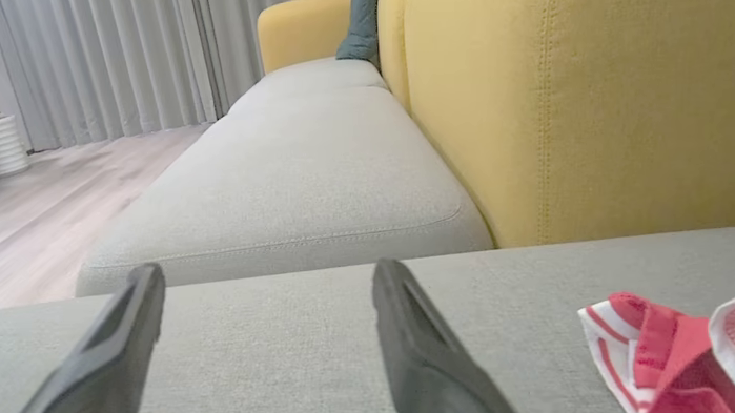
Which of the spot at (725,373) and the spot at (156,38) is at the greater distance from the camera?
the spot at (156,38)

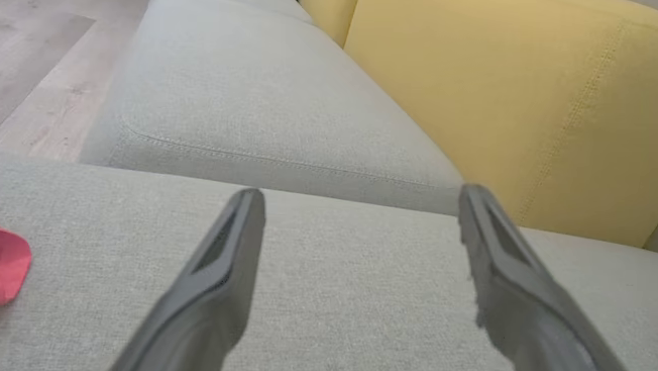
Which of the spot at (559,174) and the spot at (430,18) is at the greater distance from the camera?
the spot at (430,18)

